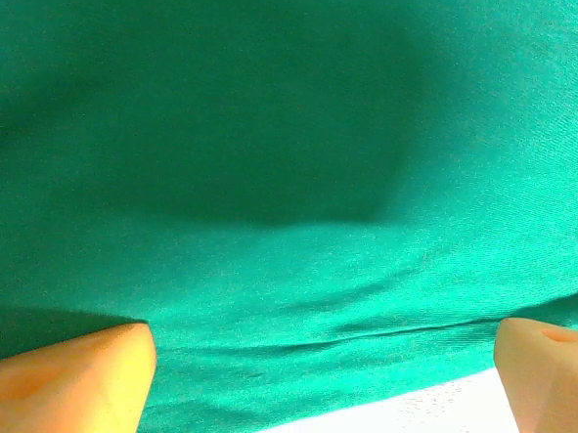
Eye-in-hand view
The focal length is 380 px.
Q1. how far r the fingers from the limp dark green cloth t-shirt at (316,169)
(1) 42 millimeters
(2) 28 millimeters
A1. (1)

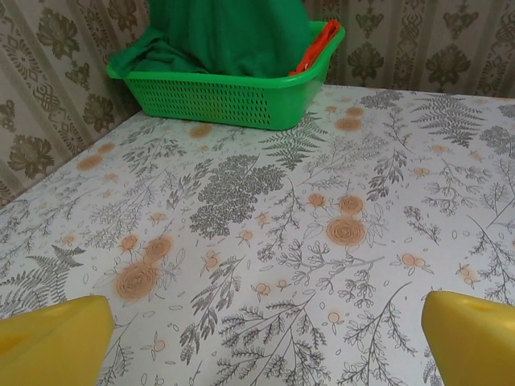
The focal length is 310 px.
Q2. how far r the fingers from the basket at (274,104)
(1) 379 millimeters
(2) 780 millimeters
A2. (1)

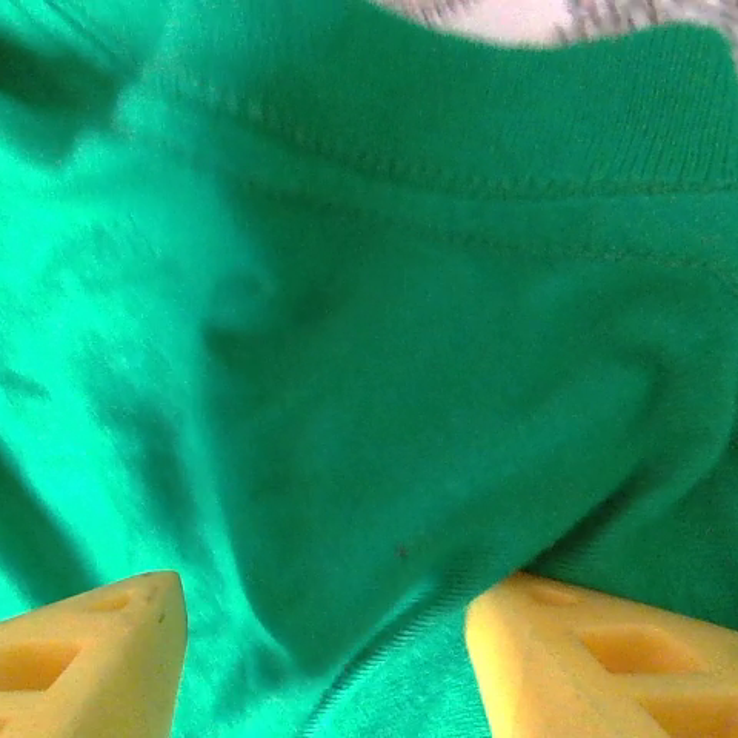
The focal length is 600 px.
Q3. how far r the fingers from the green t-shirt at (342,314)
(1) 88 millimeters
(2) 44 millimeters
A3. (2)

